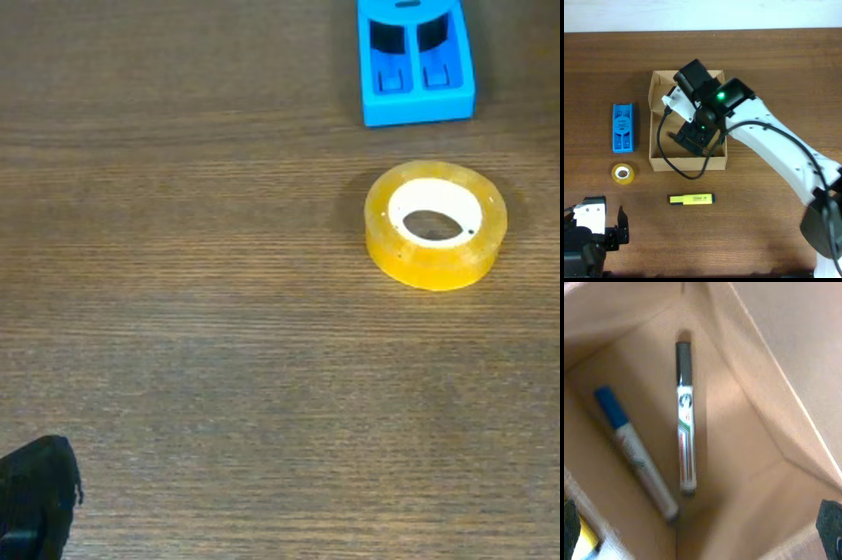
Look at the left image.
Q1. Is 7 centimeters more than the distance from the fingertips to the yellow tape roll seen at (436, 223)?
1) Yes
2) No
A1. 2)

